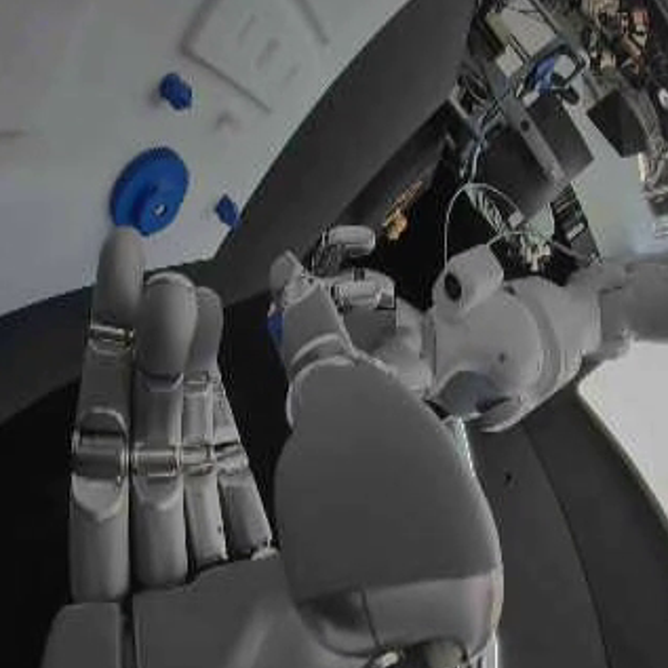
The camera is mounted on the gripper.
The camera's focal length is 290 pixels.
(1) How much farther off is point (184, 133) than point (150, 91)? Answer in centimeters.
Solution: 4.4
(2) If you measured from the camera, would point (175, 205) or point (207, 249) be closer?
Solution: point (175, 205)
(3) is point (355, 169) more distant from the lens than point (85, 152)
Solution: Yes
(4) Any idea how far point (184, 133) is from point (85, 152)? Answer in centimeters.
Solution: 7.0
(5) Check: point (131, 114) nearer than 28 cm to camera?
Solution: Yes
